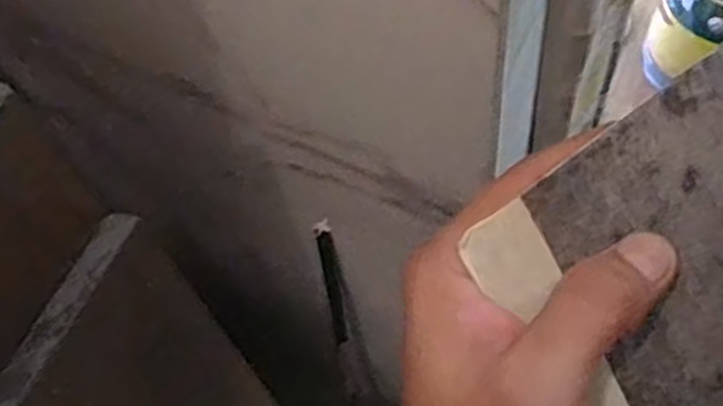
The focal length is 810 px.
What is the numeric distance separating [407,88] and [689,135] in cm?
12.7

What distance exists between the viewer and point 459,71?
0.990 ft

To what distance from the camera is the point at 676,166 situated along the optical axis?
23.6cm

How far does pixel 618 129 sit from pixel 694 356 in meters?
0.070

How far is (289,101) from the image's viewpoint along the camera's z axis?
1.243 ft

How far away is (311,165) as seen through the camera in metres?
0.418

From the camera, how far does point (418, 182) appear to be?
1.274ft

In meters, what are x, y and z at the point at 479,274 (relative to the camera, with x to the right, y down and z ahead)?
(0.036, 0.021, 0.246)

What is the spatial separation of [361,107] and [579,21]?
0.328ft

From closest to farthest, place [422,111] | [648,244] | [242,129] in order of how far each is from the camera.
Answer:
1. [648,244]
2. [422,111]
3. [242,129]

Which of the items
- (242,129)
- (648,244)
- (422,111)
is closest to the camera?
(648,244)

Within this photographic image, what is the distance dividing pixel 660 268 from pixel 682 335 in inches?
0.97

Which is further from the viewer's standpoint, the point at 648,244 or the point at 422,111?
the point at 422,111

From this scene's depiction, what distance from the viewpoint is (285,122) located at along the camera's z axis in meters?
0.395

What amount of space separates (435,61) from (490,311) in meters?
0.108

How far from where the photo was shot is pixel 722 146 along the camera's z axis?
0.767 ft

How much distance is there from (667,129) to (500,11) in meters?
0.067

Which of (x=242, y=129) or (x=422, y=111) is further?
(x=242, y=129)

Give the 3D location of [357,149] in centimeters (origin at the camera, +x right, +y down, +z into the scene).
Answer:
(-0.1, -2.6, 38.9)

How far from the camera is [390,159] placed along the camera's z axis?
0.383m

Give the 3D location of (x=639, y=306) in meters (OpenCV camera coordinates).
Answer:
(0.075, 0.028, 0.217)

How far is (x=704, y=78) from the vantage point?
23.4 centimetres
